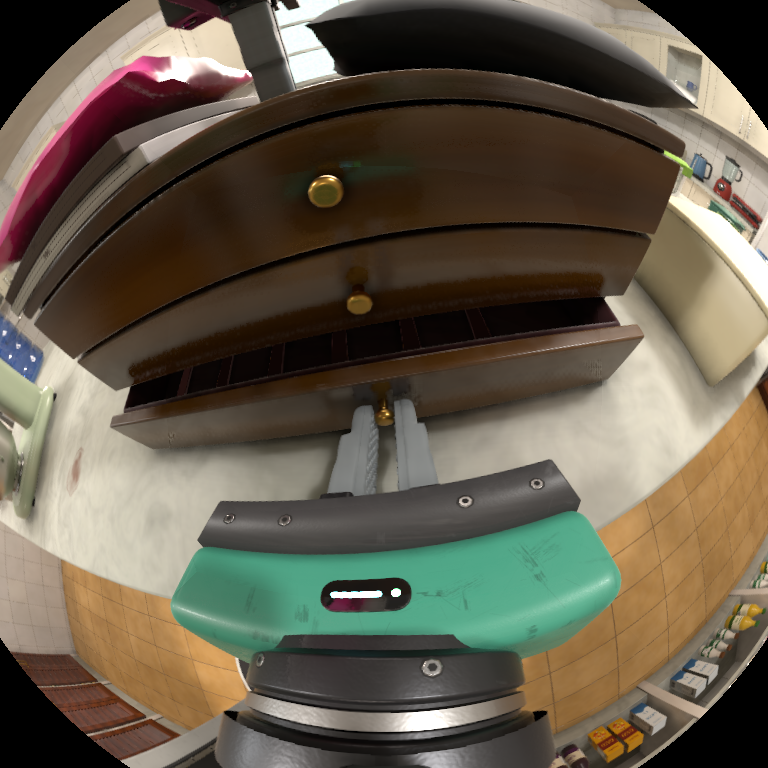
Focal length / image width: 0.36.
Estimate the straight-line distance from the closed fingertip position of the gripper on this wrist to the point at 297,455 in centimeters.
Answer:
7.7

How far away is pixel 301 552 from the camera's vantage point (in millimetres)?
60

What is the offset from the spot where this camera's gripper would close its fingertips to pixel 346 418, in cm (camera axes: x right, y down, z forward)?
(-2.5, 0.3, 1.4)

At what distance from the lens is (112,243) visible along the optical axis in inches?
2.86

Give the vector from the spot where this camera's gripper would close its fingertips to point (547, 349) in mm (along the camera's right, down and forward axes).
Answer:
(89, -39, -29)

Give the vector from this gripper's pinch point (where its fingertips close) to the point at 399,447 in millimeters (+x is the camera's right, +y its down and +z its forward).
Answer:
(6, 7, -47)

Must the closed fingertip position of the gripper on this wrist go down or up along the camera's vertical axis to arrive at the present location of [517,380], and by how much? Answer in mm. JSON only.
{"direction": "up", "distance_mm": 22}

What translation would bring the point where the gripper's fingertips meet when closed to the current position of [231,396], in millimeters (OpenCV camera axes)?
(-93, -12, -14)

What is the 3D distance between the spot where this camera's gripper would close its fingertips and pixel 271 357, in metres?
0.12

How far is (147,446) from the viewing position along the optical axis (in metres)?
0.20

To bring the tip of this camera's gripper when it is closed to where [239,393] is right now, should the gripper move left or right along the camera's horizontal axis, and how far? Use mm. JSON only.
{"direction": "left", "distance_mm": 87}

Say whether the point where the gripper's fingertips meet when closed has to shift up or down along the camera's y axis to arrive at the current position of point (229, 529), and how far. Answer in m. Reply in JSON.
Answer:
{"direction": "down", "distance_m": 0.024}

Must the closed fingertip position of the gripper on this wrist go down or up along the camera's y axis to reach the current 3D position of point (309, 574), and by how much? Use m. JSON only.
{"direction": "down", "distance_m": 0.024}

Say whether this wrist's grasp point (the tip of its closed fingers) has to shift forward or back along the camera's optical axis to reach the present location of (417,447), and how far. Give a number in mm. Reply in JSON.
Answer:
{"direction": "back", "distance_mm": 50}

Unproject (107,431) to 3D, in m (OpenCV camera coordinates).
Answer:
(-0.372, 0.064, 0.236)

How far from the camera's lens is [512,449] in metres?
0.17

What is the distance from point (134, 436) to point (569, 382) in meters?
0.37

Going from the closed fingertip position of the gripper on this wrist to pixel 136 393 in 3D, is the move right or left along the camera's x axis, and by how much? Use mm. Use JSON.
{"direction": "left", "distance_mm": 232}

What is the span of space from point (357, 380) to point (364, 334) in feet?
0.28

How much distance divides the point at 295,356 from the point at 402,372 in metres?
0.11
